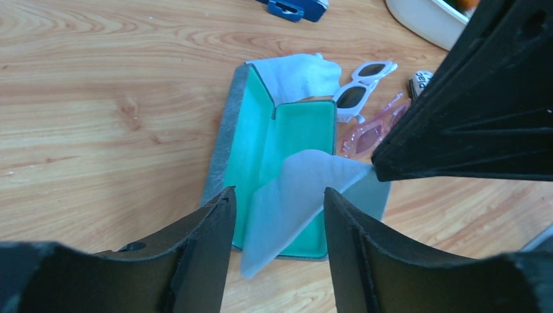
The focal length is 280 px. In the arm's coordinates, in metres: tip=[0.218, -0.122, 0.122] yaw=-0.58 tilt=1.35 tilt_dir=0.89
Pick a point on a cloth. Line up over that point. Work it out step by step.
Cloth: pixel (287, 205)
Spot straight below the gripper: (220, 231)
Gap right in the picture ≈ 0.024 m
Gap up in the picture ≈ 0.005 m
Picture right, in the arm's axes = (cos(yaw), sin(yaw)) = (cos(-0.58), sin(-0.58)) = (0.836, -0.548)
Picture up, in the arm's axes = (-sin(yaw), cos(yaw)) = (0.548, 0.836)
Move = gap right × picture right + gap up × picture up = 0.024 × (0.836, -0.548) + 0.005 × (0.548, 0.836) = (0.023, -0.009) m
Target = tip + move = (0.218, -0.122) + (0.023, -0.009) = (0.241, -0.131) m
Length of the move = √(0.023² + (-0.009)²) = 0.025 m
Lined up before the move (within 0.02 m)? 0.025 ≥ 0.02, so no
